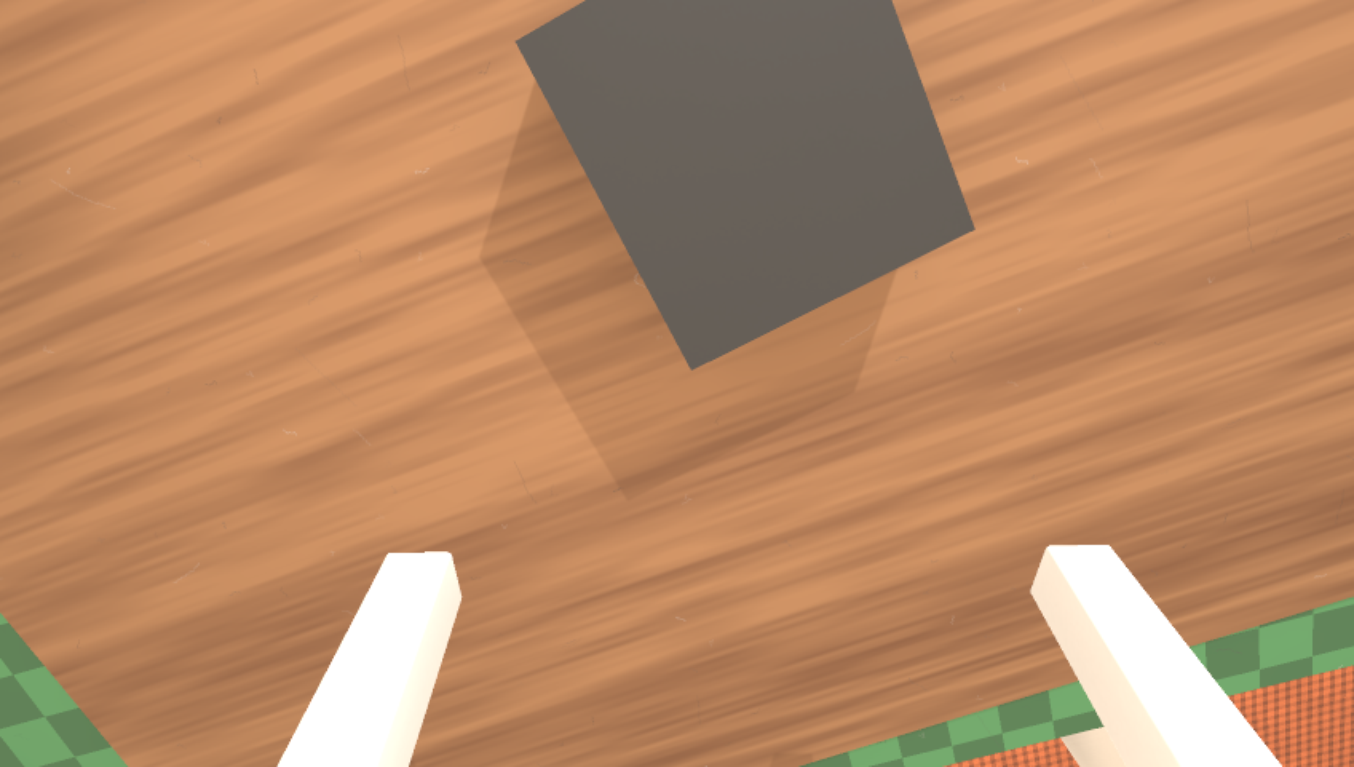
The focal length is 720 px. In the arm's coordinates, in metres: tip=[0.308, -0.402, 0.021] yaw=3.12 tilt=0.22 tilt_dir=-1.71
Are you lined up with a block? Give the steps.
Block: at (751, 152)
Spot straight below the gripper: (713, 417)
Error right in the image ≈ 0.003 m
Error up in the image ≈ 0.056 m
Image right, in the arm's axes = (cos(yaw), sin(yaw)) = (cos(3.12), sin(3.12)) = (-1.000, 0.022)
Image up, in the arm's axes = (-sin(yaw), cos(yaw)) = (-0.022, -1.000)
Move = error right · image right + error up · image up = 0.003 · (-1.000, 0.022) + 0.056 · (-0.022, -1.000) = (-0.004, -0.056) m
New position = tip + move = (0.308, -0.402) + (-0.004, -0.056) = (0.304, -0.458) m
Length of the move = √((-0.004)² + (-0.056)²) = 0.056 m
Lined up (within 0.02 m)? 0.056 ≥ 0.02, so no
